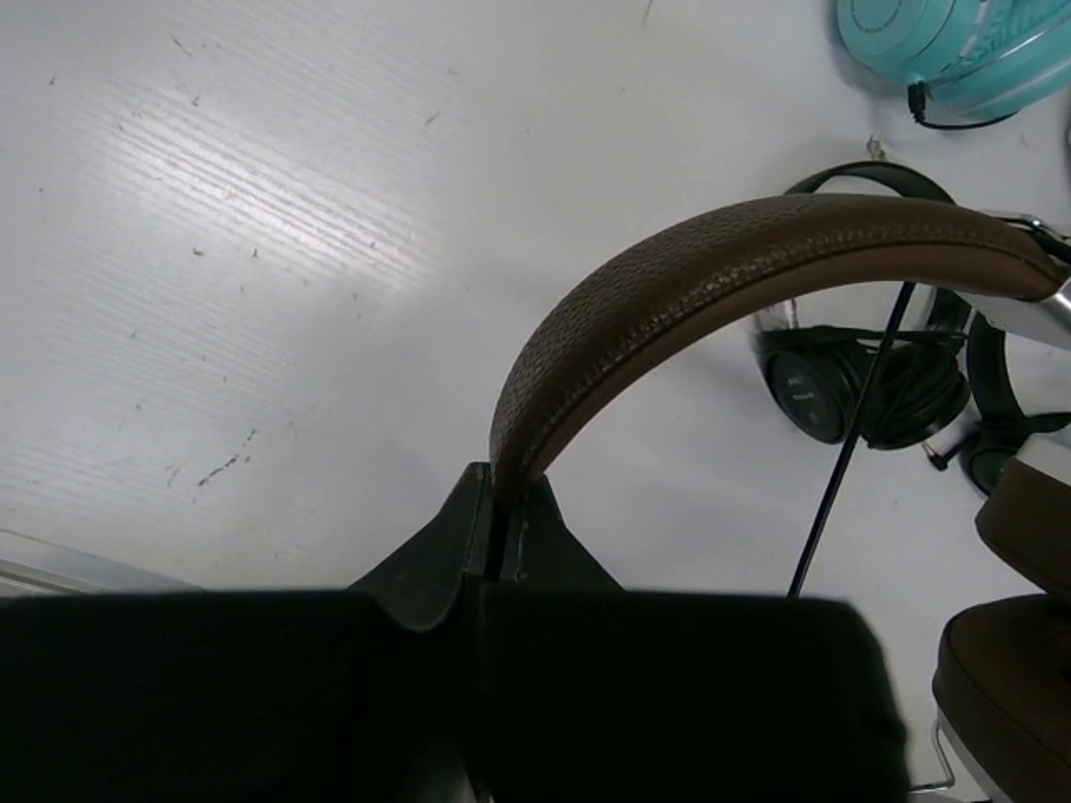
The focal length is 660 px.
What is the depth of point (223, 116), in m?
0.306
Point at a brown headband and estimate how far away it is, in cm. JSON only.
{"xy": [708, 271], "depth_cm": 10.5}
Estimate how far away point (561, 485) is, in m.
0.386
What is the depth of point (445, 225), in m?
0.342
